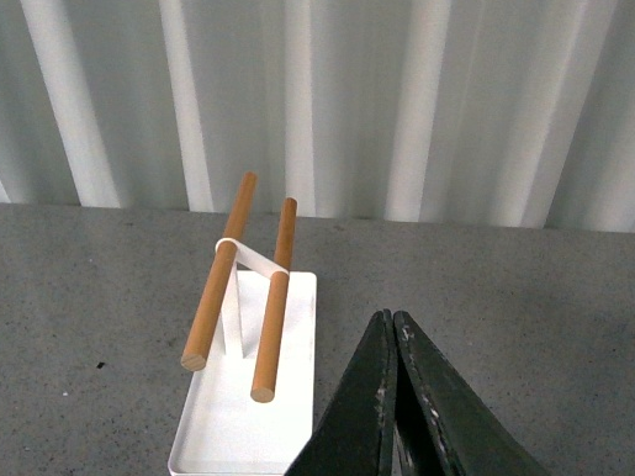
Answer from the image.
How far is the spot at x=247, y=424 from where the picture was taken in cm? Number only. 41.0
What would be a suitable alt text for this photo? A dark robot gripper near a white stand holding two brown rods on a grey surface, with a pale curtain behind.
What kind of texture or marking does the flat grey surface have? It is covered in fine speckles, with a few small dark marks.
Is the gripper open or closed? The gripper looks closed, with its dark pointed fingers together.
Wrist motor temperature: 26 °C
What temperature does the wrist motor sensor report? 26 °C
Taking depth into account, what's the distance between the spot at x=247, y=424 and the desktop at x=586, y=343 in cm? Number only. 35.2
